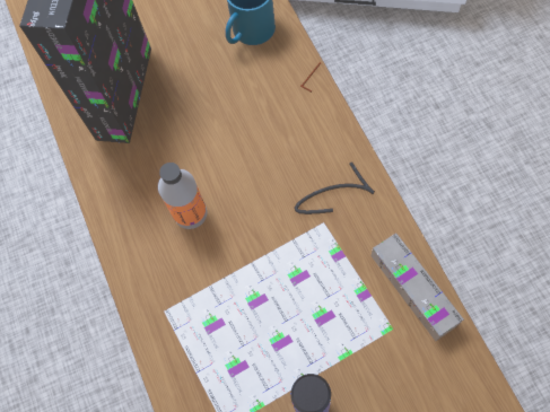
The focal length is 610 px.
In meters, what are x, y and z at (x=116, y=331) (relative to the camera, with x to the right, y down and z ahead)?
(-0.437, 0.347, 1.669)

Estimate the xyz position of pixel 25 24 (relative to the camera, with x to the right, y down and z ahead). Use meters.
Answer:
(-0.330, -0.239, 0.837)

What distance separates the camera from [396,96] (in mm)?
1925

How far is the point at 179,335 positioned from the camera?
944 mm

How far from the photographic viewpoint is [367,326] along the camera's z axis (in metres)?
0.929

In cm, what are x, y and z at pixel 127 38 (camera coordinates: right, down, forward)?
(-24.7, -27.8, 105.3)

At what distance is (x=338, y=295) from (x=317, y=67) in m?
0.436

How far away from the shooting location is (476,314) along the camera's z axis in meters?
1.619

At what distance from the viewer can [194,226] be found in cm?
101.4

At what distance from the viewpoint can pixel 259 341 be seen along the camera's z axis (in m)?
0.931

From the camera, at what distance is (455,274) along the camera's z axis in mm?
1669

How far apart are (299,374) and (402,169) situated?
104.0 cm

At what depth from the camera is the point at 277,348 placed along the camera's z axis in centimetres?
92.5

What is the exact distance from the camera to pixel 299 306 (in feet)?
3.118
